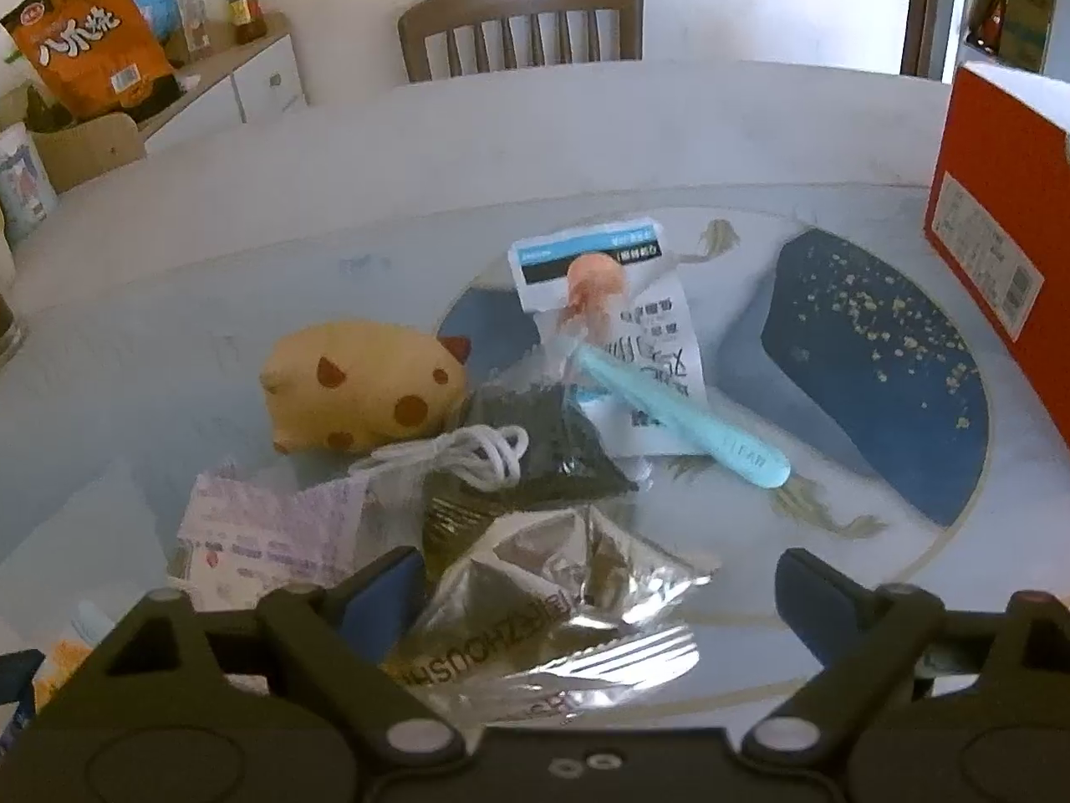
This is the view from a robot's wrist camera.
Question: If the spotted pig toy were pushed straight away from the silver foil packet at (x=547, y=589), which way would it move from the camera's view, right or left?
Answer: Left

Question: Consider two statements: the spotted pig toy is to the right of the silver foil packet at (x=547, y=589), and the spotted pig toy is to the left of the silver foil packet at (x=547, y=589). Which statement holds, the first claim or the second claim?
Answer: The second claim

